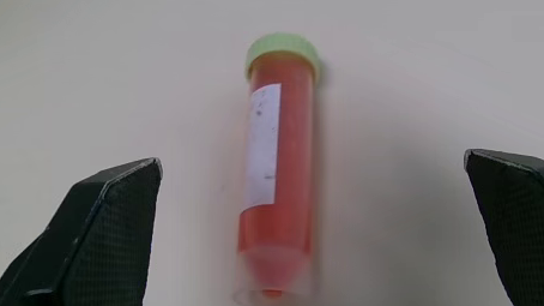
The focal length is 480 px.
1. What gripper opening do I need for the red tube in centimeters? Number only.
2.4
